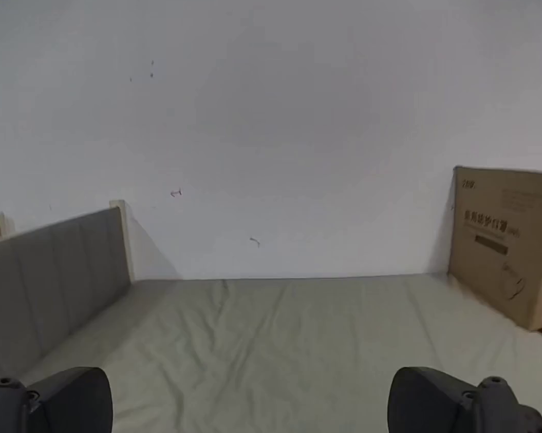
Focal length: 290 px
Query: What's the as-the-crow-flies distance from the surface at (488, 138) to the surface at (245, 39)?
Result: Approximately 120.2 cm.
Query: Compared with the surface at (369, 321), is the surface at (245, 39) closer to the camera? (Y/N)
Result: N.
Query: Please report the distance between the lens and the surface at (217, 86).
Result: I'd say 114.1 cm.
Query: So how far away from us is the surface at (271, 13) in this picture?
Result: 108.5 cm, roughly.
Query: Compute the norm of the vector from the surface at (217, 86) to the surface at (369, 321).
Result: ~106.2 cm
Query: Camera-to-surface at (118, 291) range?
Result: Roughly 107.3 cm.
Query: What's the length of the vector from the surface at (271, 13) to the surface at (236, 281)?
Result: Straight line: 117.7 cm.
